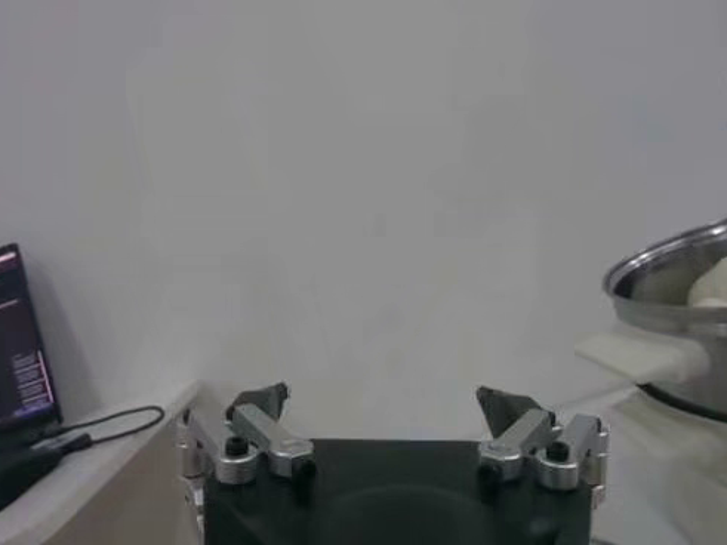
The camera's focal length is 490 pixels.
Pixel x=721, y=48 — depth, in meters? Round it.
0.60 meters or so.
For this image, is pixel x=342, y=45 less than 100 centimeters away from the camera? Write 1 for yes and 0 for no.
1
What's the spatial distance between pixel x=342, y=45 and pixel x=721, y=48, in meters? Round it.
About 0.48 meters apart.
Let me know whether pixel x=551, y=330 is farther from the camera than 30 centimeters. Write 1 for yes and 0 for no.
1
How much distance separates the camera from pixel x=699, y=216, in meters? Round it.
It's roughly 0.63 meters from the lens.
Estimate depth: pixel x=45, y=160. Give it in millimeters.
Pixel x=45, y=160 sits about 681 millimeters away.
